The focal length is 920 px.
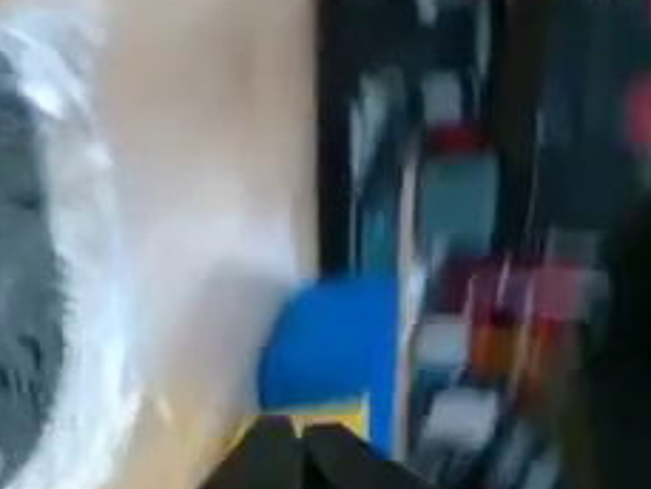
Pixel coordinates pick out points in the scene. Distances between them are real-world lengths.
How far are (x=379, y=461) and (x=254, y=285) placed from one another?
1.062ft

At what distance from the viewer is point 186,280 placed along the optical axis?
0.316m

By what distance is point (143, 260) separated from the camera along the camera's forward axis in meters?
0.273

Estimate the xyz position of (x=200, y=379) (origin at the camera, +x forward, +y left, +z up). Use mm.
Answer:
(342, 47, -50)

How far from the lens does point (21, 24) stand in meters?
0.189

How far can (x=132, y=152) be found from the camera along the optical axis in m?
0.257

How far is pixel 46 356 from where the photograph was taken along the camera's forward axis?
21.3 cm

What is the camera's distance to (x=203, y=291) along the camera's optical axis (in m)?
0.336

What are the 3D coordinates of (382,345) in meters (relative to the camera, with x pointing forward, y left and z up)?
(0.453, -0.026, -0.049)

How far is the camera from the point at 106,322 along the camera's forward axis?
0.248m

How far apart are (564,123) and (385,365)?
0.600 feet

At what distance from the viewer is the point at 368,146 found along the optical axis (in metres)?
0.545

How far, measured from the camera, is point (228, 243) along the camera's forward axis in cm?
36.5

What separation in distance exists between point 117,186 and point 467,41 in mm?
326

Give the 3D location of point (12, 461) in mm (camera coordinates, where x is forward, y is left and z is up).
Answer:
(200, 70, -49)
